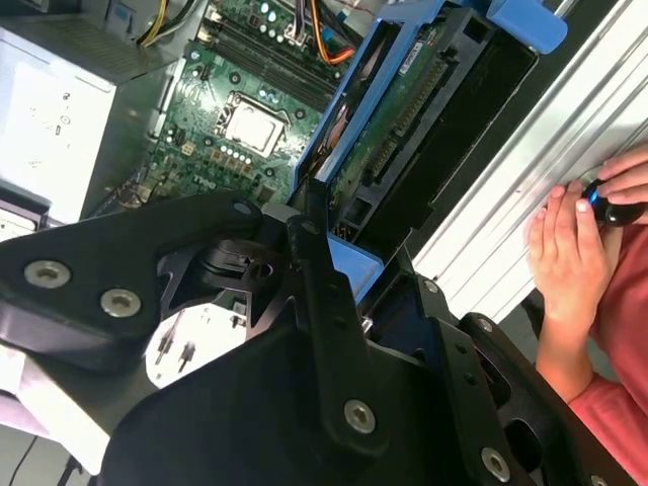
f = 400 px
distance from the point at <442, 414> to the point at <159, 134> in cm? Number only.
44.1
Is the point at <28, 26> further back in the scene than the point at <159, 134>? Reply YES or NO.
NO
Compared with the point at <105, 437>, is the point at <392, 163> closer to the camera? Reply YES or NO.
NO
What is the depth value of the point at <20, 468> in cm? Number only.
115.8
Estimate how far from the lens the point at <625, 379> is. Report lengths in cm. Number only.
63.3
